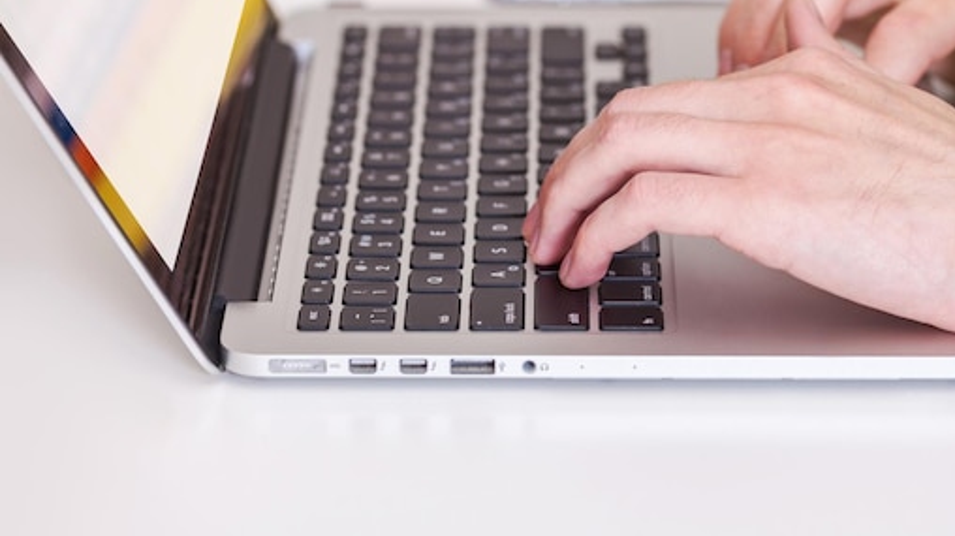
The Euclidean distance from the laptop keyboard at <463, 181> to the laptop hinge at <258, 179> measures 6.5 centimeters.
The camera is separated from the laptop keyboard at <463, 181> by 82.6 centimeters.
